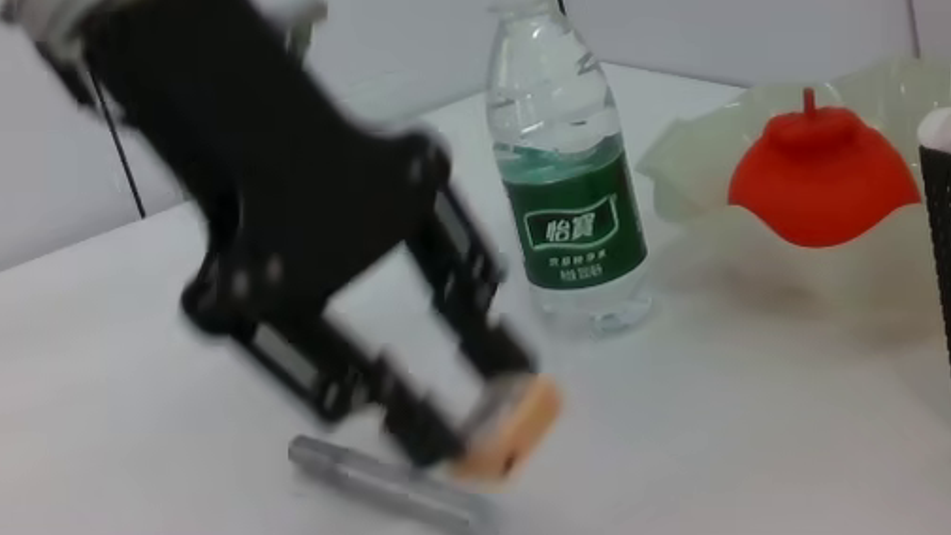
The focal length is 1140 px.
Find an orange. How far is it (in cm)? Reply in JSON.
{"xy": [825, 183], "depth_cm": 51.6}
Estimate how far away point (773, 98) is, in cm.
63.4
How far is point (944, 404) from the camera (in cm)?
42.5
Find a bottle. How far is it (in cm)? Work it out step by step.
Location: (562, 147)
Edge pixels: (496, 160), (621, 132)
Apparent size = √((621 - 496)² + (160 - 132)²) = 128 px
Physical size ≈ 5.8 cm
Distance = focal length · physical size / apparent size = 1140 · 5.8 / 128 = 51.7 cm
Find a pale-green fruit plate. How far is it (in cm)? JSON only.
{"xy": [705, 161], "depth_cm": 60.2}
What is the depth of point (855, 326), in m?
0.492
